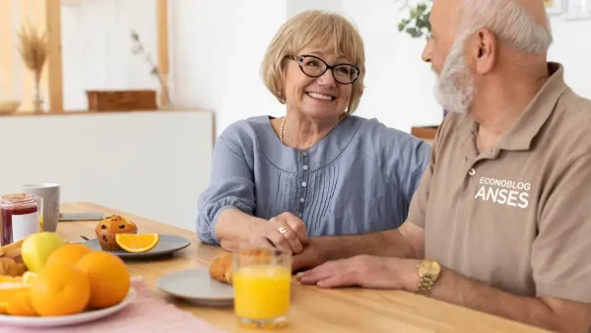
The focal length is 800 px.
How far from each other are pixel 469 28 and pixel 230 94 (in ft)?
10.5

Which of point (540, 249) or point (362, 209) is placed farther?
point (362, 209)

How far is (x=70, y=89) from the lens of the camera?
4.72 metres

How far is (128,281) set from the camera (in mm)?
1271

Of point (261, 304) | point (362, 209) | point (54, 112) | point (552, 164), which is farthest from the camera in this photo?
point (54, 112)

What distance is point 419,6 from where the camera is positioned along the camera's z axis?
341 centimetres

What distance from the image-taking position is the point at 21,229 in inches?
69.9

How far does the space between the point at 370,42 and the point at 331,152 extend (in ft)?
6.94

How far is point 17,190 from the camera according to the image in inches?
166

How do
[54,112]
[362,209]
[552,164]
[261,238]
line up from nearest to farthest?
1. [552,164]
2. [261,238]
3. [362,209]
4. [54,112]

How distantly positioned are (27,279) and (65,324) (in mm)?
111

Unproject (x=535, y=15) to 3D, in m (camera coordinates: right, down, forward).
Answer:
(0.46, -0.29, 1.54)

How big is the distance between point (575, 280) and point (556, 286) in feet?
0.12

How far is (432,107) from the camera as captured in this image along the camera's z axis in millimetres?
3807

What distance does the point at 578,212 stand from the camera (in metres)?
1.37

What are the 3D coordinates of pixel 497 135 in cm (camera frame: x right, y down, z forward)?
(41, -6, 162)

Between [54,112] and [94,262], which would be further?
[54,112]

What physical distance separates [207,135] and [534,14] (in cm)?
343

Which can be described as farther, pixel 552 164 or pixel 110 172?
pixel 110 172

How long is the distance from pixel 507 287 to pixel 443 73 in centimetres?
45

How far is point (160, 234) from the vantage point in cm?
195

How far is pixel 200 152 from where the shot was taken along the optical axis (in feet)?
15.8

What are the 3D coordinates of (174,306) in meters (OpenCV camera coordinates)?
(-0.20, 0.23, 1.33)
